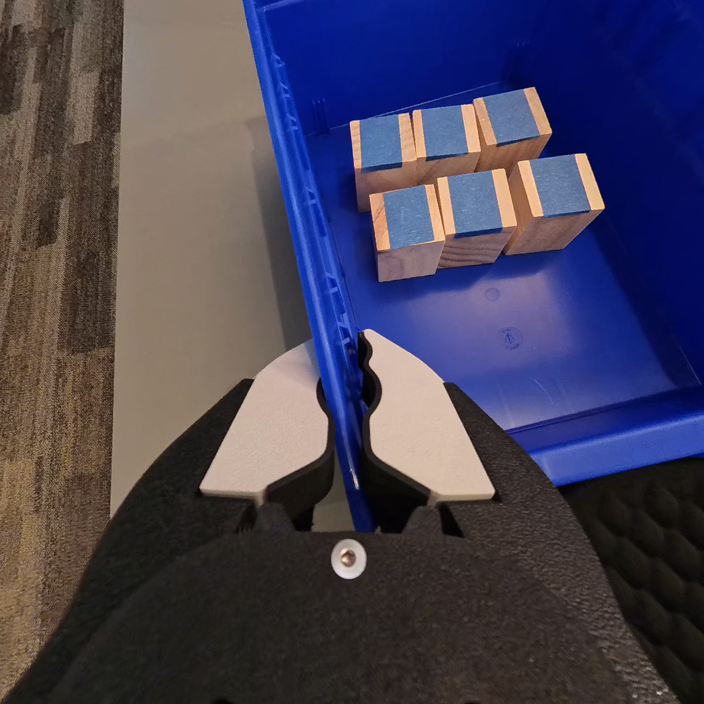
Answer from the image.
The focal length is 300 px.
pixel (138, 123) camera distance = 269mm
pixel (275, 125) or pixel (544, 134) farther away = pixel (544, 134)
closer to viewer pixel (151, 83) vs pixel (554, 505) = pixel (554, 505)
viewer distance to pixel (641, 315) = 183mm
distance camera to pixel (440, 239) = 165mm
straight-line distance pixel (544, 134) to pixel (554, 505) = 208mm
